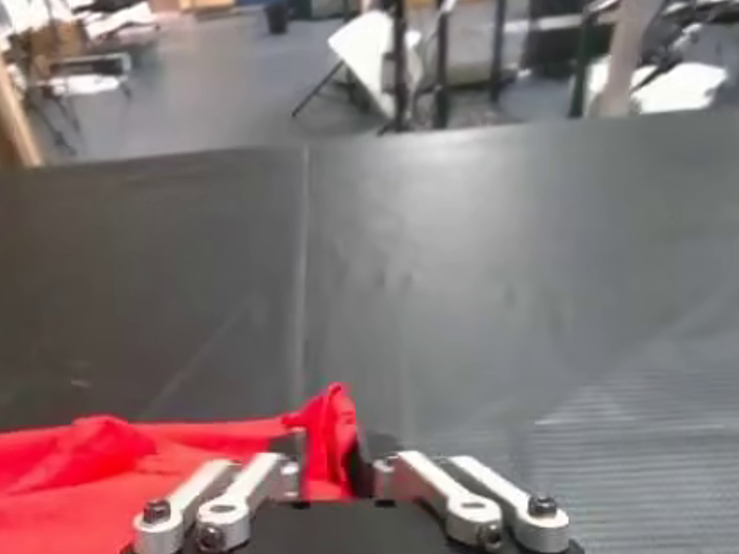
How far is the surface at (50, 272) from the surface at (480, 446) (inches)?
11.4
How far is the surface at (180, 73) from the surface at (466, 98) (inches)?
89.3
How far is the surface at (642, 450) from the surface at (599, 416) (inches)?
0.8
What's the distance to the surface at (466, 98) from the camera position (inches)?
127.8
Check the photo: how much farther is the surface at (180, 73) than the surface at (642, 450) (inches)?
160.7
